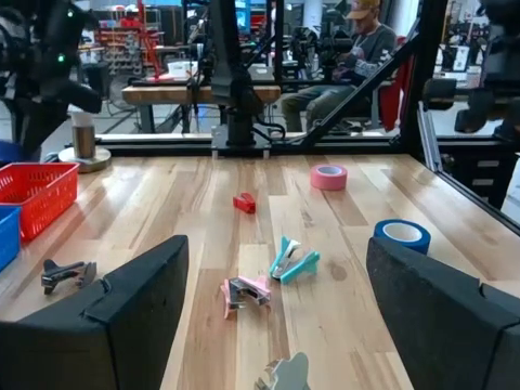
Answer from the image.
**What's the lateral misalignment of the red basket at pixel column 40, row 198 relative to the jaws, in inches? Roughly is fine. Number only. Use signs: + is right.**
-11

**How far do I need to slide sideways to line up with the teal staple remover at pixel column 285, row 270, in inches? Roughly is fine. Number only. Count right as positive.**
1

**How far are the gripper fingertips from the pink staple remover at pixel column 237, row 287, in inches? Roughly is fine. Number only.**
10

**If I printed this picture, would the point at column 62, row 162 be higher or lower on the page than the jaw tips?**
higher

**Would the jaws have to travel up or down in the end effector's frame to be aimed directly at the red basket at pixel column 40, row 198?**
down

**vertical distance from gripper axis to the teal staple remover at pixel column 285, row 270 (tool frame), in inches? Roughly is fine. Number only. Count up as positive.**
-6

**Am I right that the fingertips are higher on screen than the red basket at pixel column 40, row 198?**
no

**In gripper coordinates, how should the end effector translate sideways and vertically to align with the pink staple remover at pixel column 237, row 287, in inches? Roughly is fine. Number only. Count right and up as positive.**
(-1, -6)

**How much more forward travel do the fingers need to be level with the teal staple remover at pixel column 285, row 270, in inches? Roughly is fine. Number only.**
9

